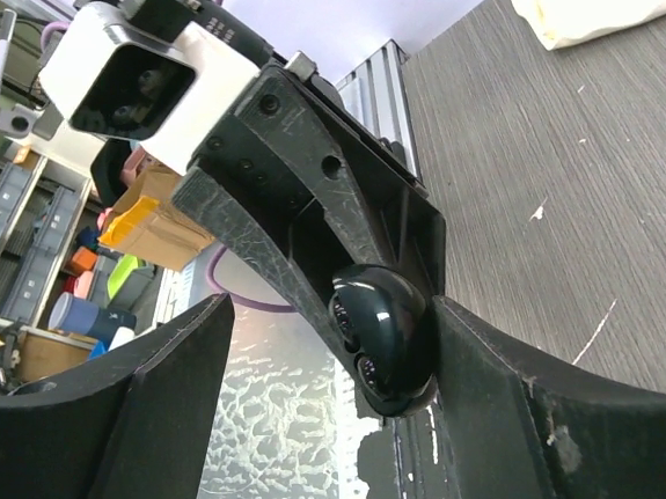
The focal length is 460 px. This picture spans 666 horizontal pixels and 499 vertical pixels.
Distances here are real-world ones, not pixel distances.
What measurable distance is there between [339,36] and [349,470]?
562 mm

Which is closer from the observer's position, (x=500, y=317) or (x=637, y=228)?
(x=637, y=228)

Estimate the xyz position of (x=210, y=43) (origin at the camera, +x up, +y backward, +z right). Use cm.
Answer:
(8.4, -18.5, -5.0)

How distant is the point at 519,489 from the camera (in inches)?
3.01

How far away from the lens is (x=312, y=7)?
617 millimetres

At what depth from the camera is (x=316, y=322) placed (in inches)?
6.69

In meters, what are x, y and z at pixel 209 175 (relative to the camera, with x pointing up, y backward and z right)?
(0.029, -0.179, -0.049)

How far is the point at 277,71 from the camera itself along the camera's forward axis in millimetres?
165

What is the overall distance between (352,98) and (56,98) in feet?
1.773

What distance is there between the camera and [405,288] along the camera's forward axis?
13.3 cm

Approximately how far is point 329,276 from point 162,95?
99 millimetres

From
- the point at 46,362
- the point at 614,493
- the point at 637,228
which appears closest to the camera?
the point at 614,493

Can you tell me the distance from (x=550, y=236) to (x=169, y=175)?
61.2cm

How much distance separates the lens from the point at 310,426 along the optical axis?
0.449m

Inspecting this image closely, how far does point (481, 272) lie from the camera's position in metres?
0.385

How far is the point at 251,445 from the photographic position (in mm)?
499

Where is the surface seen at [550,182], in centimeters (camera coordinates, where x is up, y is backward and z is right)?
(5.5, -37.2, 18.0)

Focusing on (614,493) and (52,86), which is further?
(52,86)

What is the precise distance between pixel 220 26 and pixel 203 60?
55 mm

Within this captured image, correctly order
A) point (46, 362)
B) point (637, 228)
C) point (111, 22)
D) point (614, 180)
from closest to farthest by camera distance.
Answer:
point (111, 22) → point (637, 228) → point (614, 180) → point (46, 362)

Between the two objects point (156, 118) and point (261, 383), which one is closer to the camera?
point (156, 118)

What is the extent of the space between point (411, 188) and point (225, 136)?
0.081 meters

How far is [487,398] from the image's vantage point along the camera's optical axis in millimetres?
91
